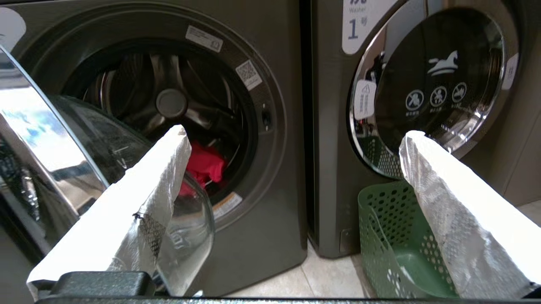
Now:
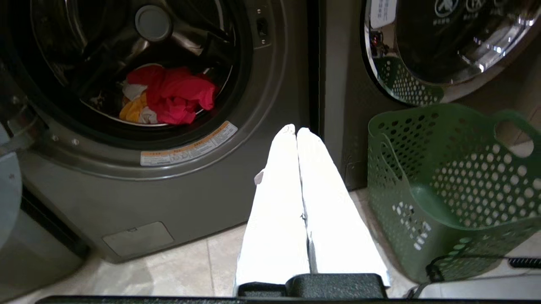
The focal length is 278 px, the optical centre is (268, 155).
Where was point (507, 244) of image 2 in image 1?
out of view
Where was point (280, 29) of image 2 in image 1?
[281, 119]
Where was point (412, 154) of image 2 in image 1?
[401, 222]
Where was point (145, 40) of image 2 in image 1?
[162, 116]
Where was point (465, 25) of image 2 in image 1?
[432, 116]
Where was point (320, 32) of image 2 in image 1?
[314, 121]
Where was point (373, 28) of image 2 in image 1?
[357, 119]
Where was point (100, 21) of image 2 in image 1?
[127, 101]
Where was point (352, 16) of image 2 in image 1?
[339, 111]
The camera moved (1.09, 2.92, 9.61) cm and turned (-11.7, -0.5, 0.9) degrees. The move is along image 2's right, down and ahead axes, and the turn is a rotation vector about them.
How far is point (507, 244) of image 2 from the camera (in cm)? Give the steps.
In image 1: out of view, so can't triangulate
Depth by eye ≈ 53.2 cm
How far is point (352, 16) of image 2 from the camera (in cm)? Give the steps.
In image 1: (339, 111)
Lens distortion: small
With the camera's turn undone = (339, 111) rotated by (11.7, 0.5, -0.9) degrees = (344, 49)
Parallax in y = 49 - 16 = 33 px
Pixels from centre = 49 - 155 = -106 px
Depth = (focal length * move down - pixels from centre * move ahead) / parallax = (278 * 2.92 - (-106) * 9.61) / 33 = (811.76 - (-1018.66)) / 33 = 1830.42 / 33 = 55.5 cm
